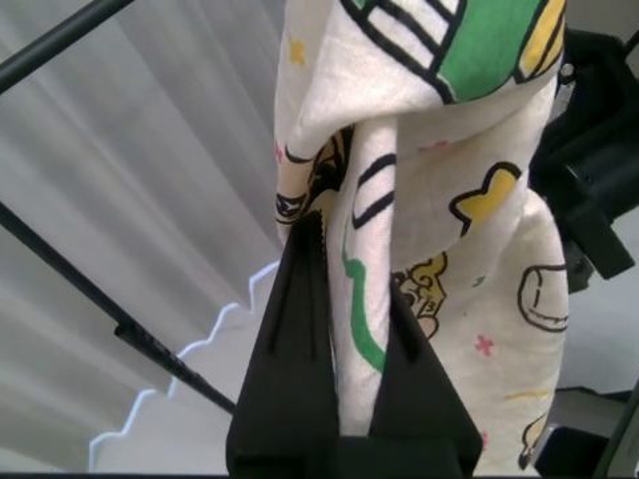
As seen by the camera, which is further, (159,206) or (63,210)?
(159,206)

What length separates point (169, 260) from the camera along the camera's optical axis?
4.560ft

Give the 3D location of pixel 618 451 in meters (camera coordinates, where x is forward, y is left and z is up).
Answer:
(0.388, -0.258, -0.184)

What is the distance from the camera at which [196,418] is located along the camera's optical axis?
4.522 feet

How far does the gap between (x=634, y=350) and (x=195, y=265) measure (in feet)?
4.087

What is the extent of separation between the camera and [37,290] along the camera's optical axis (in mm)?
1117

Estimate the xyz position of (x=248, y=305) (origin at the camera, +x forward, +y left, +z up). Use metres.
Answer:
(1.615, 0.269, -0.249)

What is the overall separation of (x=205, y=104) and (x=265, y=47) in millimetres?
268

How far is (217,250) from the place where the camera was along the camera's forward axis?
1.488m

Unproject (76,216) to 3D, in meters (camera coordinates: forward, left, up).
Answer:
(1.130, 0.661, 0.064)

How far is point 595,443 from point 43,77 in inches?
53.57

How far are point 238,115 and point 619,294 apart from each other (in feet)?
3.880

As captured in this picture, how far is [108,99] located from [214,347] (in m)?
0.909

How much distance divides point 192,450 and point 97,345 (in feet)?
1.438

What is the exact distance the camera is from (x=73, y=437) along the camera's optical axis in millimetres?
1349

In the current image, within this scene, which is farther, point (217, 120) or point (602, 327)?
point (217, 120)

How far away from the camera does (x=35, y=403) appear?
3.977ft

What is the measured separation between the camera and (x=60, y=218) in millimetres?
1104

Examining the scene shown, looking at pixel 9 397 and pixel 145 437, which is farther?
pixel 145 437

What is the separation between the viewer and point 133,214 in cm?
124.0

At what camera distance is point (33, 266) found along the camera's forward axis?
108.8cm
